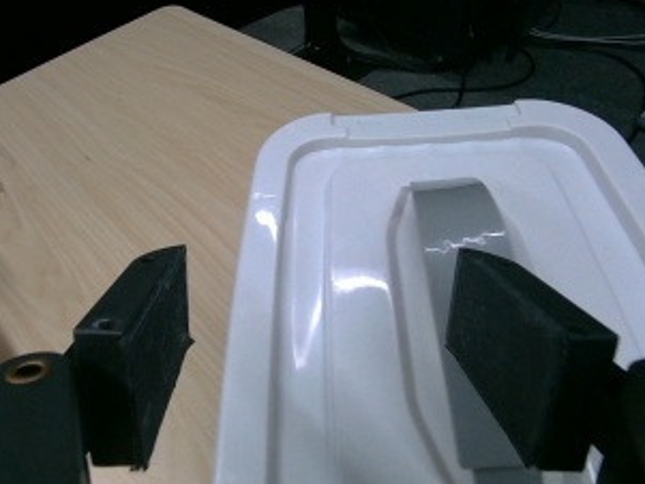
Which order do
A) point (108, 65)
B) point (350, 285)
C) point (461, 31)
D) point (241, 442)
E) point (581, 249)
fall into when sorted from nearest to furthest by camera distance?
point (241, 442)
point (350, 285)
point (581, 249)
point (108, 65)
point (461, 31)

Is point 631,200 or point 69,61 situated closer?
point 631,200

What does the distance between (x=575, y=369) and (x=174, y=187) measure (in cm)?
38.3

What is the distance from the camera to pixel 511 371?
82 mm

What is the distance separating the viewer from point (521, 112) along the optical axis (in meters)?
0.243

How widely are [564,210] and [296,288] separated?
12.5cm

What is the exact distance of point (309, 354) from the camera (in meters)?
0.166

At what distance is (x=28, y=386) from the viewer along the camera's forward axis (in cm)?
5.7

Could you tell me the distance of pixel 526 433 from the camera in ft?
0.254

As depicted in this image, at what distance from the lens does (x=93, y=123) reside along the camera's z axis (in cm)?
47.8

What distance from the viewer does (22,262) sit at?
1.178 ft

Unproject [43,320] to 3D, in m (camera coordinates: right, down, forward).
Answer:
(-0.206, 0.058, 0.323)

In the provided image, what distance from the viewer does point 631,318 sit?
0.602 feet

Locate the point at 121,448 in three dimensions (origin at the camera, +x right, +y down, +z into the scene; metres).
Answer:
(-0.032, 0.033, 0.070)

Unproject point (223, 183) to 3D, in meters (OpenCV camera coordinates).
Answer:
(-0.088, -0.052, 0.407)

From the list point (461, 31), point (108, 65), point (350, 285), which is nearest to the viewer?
point (350, 285)

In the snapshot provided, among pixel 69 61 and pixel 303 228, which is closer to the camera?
pixel 303 228

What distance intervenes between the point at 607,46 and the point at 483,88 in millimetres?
567

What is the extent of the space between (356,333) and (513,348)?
0.092m

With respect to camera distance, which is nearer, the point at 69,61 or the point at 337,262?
the point at 337,262

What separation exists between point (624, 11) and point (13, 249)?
249.0cm

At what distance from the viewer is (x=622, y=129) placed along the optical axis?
5.287 ft

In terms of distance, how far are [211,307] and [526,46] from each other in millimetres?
2030
